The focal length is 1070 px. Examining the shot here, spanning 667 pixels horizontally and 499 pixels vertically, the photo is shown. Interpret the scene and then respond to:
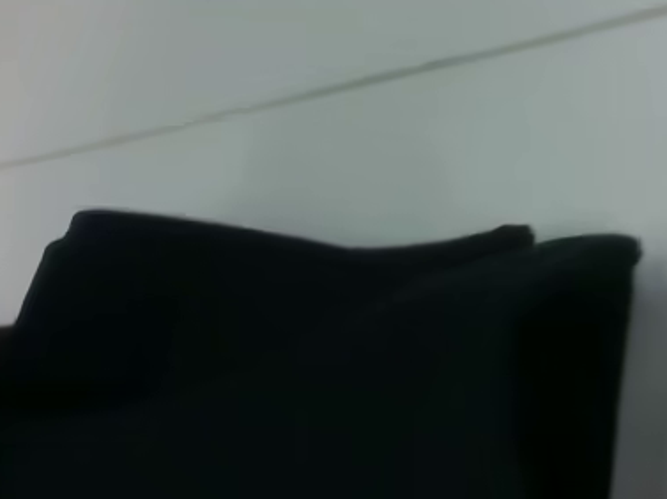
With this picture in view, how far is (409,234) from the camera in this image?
0.351 metres

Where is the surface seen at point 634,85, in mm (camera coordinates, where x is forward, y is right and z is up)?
(329, 93, 51)

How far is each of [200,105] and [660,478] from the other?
0.283 metres

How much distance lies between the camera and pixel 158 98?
0.499 meters

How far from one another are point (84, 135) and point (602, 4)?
26.8 cm

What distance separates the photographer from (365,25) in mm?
434

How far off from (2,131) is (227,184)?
0.202 m

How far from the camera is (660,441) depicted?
0.260 m

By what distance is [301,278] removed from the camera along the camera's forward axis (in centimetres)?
33.7

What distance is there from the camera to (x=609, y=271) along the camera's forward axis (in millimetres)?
276

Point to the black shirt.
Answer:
(321,432)

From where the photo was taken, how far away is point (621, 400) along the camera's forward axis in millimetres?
272

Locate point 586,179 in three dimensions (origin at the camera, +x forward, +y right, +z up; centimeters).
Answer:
(31.9, 7.6, 2.1)

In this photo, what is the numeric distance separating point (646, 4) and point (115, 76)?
0.932ft

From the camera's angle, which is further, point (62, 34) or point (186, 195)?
point (62, 34)

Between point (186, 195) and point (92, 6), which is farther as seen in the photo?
point (92, 6)

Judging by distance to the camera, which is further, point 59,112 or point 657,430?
point 59,112

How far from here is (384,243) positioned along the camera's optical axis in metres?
0.356
